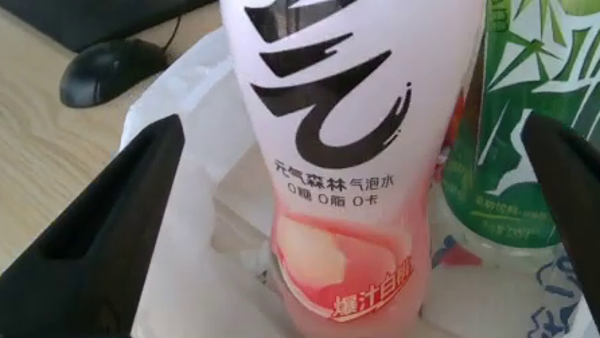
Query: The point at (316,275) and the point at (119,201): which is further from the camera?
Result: the point at (316,275)
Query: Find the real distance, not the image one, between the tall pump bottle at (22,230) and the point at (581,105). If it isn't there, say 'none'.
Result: none
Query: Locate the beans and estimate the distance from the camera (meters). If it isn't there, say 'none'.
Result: none
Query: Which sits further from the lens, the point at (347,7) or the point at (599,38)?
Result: the point at (599,38)
